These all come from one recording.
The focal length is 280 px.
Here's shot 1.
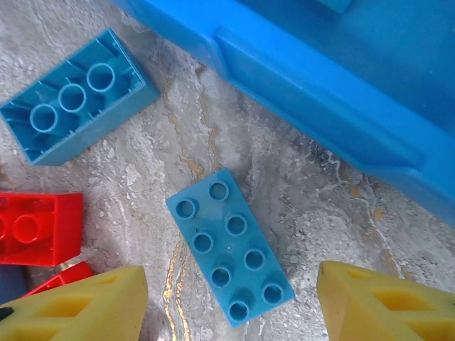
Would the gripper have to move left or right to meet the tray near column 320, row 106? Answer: right
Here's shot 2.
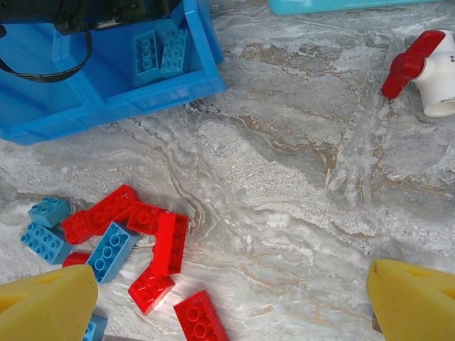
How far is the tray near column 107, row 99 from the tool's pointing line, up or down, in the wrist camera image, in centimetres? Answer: up by 0.8 centimetres
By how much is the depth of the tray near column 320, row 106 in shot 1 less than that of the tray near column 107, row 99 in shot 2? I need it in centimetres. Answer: 24.5 centimetres
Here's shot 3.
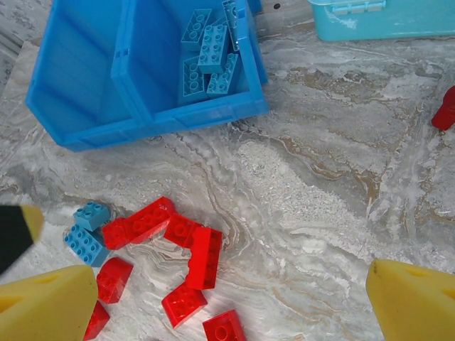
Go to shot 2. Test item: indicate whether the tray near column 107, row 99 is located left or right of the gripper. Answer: left
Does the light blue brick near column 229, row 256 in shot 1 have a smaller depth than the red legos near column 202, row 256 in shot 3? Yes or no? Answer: yes
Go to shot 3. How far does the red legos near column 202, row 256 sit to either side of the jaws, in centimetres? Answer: left by 2.7 centimetres
